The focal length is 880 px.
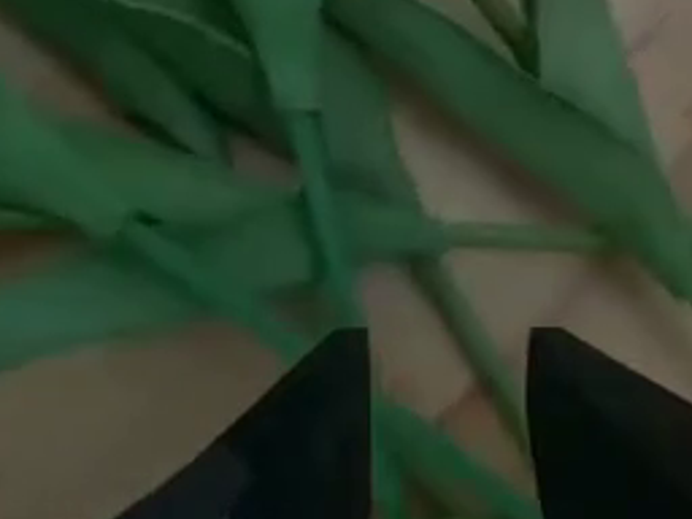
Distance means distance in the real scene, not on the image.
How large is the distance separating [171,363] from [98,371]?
0.01 meters

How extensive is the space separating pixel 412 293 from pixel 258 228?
0.111ft

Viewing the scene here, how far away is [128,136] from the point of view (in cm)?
14.9

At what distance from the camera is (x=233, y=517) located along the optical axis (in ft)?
0.20

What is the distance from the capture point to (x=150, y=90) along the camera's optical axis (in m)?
0.15

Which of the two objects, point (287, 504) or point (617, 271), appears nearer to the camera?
point (287, 504)

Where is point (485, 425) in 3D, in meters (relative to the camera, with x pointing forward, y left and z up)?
(0.164, -0.026, -0.031)

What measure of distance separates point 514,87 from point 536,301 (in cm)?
4.2

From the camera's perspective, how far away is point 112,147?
0.14 metres

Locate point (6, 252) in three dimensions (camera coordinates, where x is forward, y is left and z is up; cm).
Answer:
(15.2, 5.8, 0.1)

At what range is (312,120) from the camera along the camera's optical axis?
5.57 inches

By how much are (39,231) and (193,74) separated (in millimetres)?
37

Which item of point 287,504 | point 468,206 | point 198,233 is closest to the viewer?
point 287,504

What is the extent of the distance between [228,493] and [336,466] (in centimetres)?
1.2

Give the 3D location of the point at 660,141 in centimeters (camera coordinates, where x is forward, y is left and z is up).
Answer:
(17.1, -6.2, 2.3)

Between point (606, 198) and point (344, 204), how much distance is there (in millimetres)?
47

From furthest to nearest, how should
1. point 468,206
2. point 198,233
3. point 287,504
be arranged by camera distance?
point 468,206 > point 198,233 > point 287,504

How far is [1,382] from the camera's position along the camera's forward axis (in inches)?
6.02

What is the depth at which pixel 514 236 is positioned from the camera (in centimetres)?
16.5

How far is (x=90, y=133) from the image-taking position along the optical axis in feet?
0.48

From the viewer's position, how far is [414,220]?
0.513 ft

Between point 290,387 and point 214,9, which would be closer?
point 290,387

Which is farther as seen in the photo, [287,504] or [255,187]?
[255,187]
